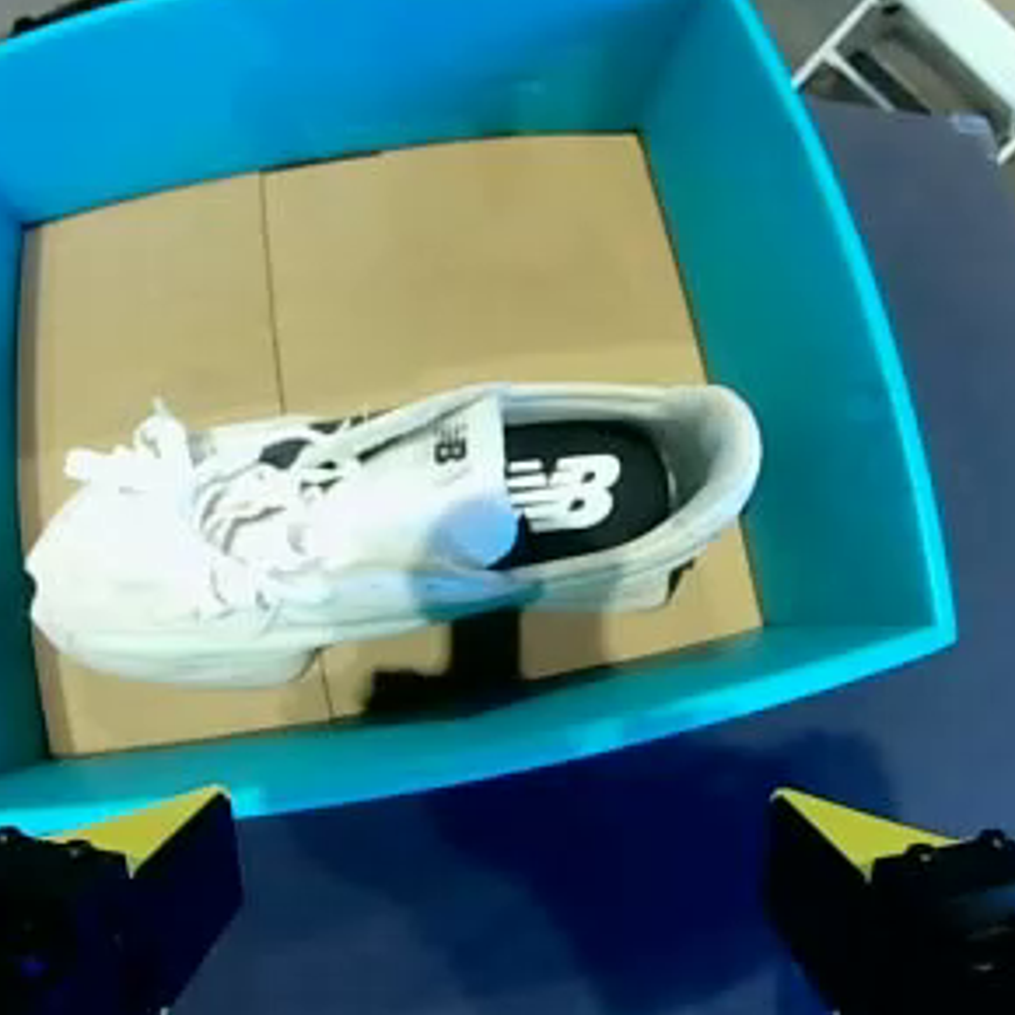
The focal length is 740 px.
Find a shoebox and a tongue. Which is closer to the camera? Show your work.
Shoebox: pixel (257, 75), depth ≈ 27.2 cm
Tongue: pixel (428, 498), depth ≈ 22.3 cm
Depths: 22.3 < 27.2
Answer: tongue
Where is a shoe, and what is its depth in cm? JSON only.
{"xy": [211, 558], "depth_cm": 23.5}
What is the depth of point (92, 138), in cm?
27.4
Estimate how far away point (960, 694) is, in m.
0.36
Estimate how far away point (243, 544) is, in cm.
23.9
